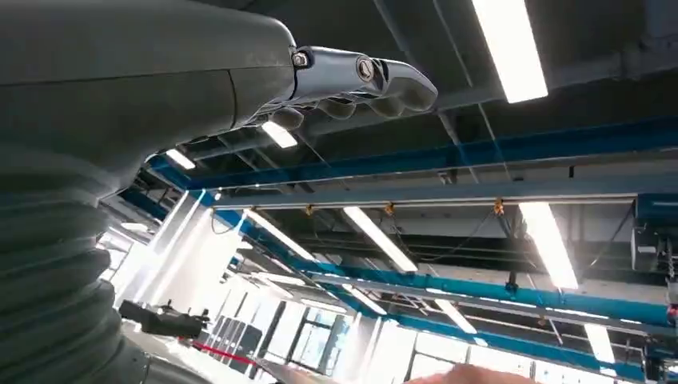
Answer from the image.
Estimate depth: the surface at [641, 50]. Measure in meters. 1.50 m
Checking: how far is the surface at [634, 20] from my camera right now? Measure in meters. 1.43 m
